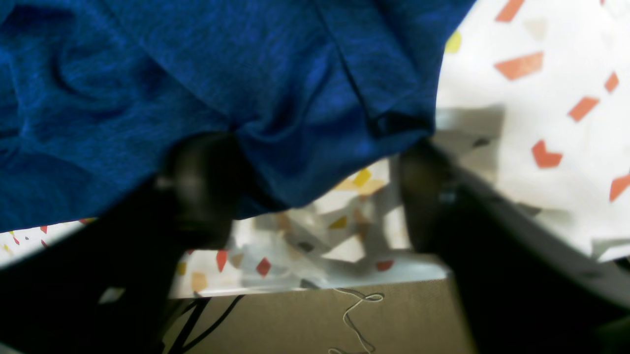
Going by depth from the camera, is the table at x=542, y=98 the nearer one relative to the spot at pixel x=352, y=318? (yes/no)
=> Yes
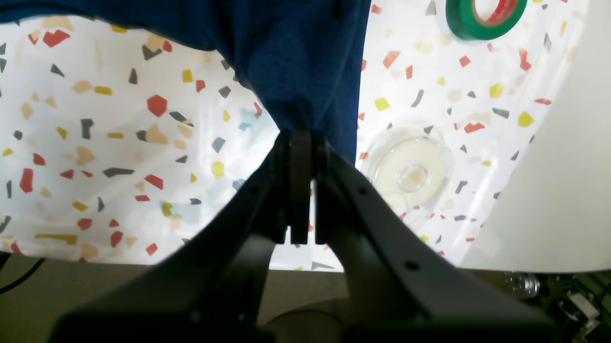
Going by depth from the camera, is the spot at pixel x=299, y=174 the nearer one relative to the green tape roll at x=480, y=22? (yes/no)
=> Yes
